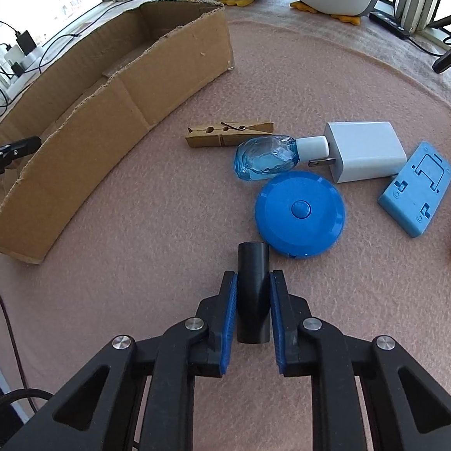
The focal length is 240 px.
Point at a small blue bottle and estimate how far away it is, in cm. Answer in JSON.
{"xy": [263, 157], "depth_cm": 13.2}
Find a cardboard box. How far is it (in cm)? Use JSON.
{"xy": [91, 107], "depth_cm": 10.8}
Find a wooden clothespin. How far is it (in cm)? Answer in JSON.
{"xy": [224, 133], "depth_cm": 14.9}
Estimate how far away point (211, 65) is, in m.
0.166
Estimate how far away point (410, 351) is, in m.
0.103
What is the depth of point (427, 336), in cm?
10.4
